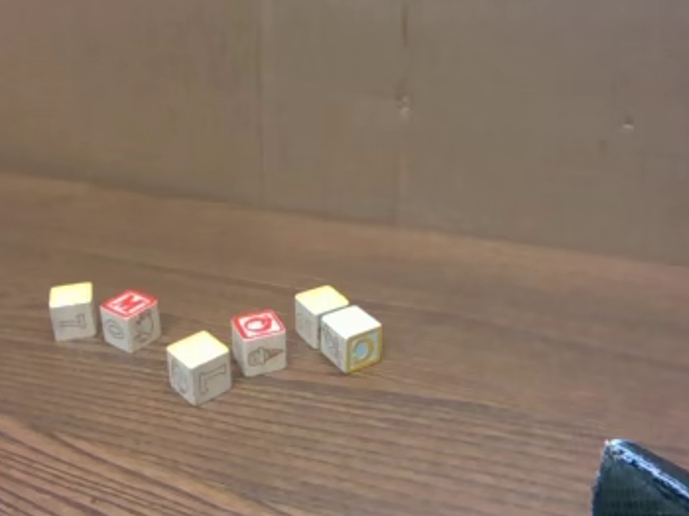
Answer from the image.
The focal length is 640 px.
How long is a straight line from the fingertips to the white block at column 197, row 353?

Around 31.4 centimeters

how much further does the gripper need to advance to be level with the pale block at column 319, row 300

Around 32.7 centimeters

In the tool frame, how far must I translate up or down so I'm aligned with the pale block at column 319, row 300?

Down by 15.8 centimeters

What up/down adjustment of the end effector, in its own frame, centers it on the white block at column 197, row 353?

Down by 16.1 centimeters

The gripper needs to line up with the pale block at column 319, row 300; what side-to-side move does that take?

Right by 2.5 centimeters

